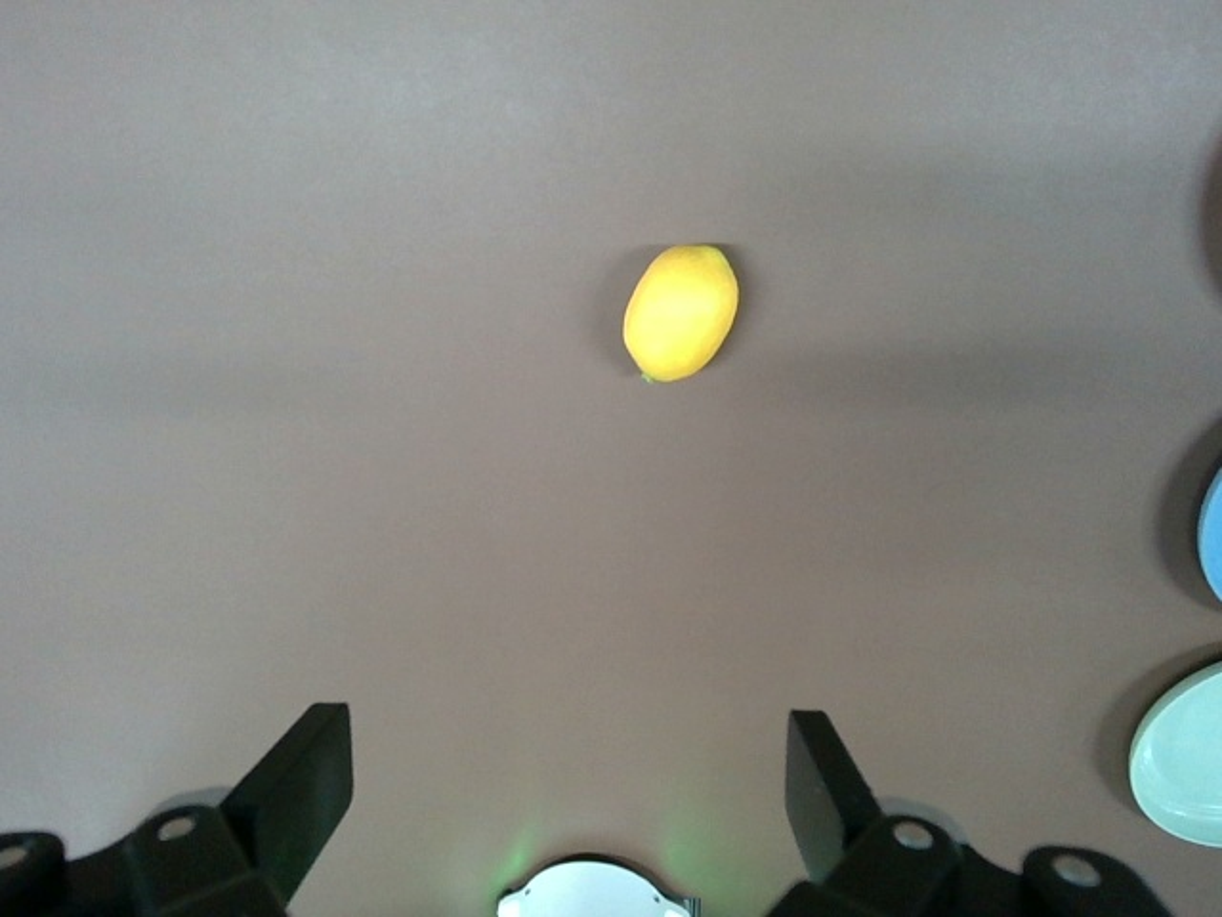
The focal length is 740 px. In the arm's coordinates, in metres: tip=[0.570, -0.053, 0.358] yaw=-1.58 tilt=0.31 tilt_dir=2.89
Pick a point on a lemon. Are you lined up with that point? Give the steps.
Lemon: at (680, 314)
Where the gripper would land: (638, 370)
Error right in the image ≈ 0.027 m
Error up in the image ≈ 0.039 m
Image right, in the arm's axes = (cos(yaw), sin(yaw)) = (cos(-1.58), sin(-1.58)) = (-0.009, -1.000)
Image up, in the arm's axes = (-sin(yaw), cos(yaw)) = (1.000, -0.009)
Move = error right × image right + error up × image up = 0.027 × (-0.009, -1.000) + 0.039 × (1.000, -0.009) = (0.039, -0.027) m
Goal = tip + move = (0.570, -0.053) + (0.039, -0.027) = (0.609, -0.080) m
Length of the move = √(0.039² + (-0.027)²) = 0.047 m
Lined up (within 0.02 m)? 0.047 ≥ 0.02, so no
